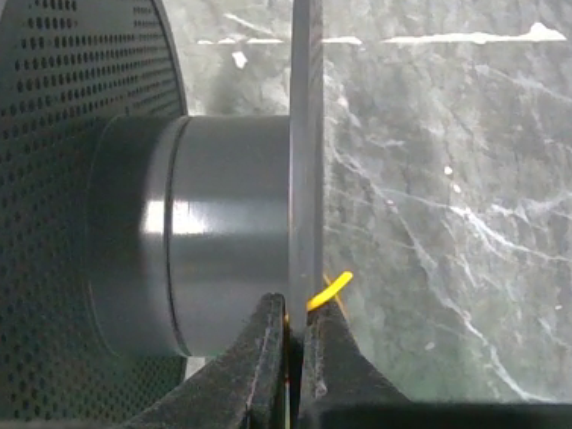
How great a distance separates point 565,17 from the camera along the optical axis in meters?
0.352

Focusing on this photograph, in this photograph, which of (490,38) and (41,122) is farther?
(490,38)

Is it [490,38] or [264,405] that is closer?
[264,405]

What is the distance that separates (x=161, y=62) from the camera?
24.9 centimetres

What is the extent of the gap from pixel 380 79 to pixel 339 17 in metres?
0.038

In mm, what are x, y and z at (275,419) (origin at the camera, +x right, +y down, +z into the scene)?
(-1, 27, 86)

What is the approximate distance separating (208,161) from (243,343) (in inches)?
3.38

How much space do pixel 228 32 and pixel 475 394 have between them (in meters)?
0.230

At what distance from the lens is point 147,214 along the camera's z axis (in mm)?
186

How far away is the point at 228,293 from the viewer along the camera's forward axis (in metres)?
0.186

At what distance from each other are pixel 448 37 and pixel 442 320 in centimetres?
15.0

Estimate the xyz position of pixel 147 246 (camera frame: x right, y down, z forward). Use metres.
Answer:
(-0.038, 0.009, 0.186)

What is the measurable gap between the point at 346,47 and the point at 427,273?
125 mm

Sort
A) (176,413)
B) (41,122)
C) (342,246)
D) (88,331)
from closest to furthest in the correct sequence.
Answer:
(176,413), (41,122), (88,331), (342,246)

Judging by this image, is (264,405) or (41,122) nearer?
(264,405)

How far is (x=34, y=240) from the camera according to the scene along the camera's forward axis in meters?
0.158

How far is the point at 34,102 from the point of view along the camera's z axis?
0.160m

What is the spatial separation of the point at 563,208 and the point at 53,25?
281 millimetres

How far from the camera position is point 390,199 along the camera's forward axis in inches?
13.50

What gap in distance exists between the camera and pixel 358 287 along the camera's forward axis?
341 mm

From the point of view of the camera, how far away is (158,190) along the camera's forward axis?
0.188m

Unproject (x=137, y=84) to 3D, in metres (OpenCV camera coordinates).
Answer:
(-0.050, -0.044, 0.226)

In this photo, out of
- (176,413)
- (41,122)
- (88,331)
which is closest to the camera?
(176,413)
